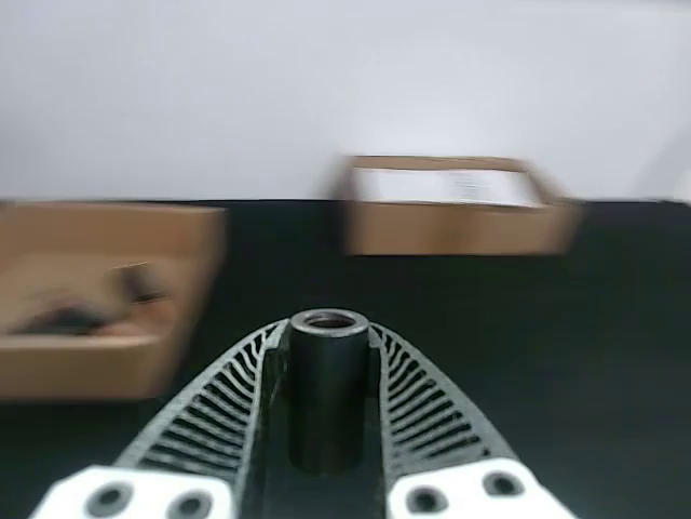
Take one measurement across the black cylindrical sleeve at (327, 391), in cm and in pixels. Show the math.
Real span: about 2.0 cm
Endpoints: (287, 389), (365, 394)
Span in the image = sqrt((365 - 287)^2 + (394 - 389)^2) = 78 px
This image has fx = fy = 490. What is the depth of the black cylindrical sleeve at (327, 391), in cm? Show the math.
Distance from the camera = focal length * real span / span in the image = 490 * 2.0 / 78 = 12.6 cm
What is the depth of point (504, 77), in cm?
47.6
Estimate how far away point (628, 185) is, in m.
0.547
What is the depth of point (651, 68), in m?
0.487
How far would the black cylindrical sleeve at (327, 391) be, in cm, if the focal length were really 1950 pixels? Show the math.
Distance from the camera = focal length * real span / span in the image = 1950 * 2.0 / 78 = 50.0 cm
